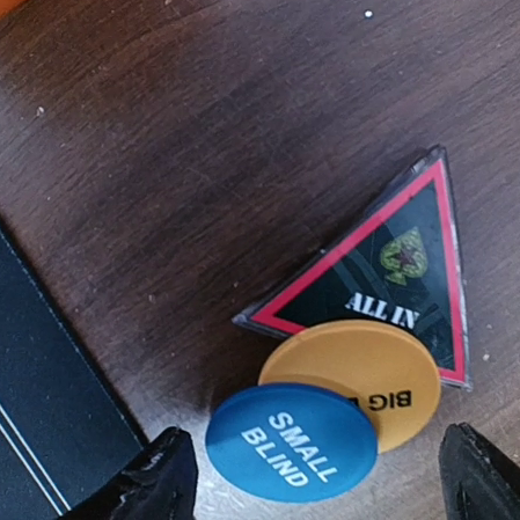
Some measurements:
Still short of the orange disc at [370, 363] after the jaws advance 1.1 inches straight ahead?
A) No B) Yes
A) No
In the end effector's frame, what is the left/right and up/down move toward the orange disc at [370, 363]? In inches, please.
0.5 inches to the right; 0.8 inches up.
